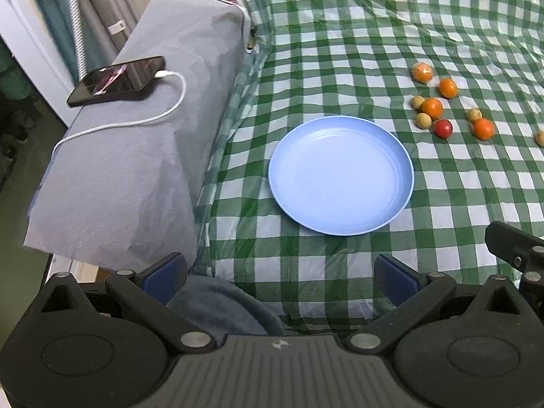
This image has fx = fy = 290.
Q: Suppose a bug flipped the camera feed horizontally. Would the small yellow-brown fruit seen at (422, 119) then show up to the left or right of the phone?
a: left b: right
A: a
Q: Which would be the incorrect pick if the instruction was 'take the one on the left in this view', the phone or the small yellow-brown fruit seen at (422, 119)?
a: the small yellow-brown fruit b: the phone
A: a
